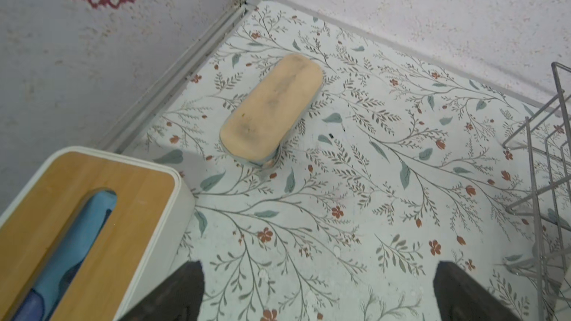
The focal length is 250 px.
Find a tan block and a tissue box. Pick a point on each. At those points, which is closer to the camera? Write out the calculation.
Tan block: pixel (272, 105), depth: about 32.2 cm
Tissue box: pixel (80, 221), depth: about 22.8 cm
Comparison: 22.8 < 32.2
Answer: tissue box
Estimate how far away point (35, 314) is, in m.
0.183
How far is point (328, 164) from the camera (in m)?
0.340
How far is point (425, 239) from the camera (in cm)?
30.9
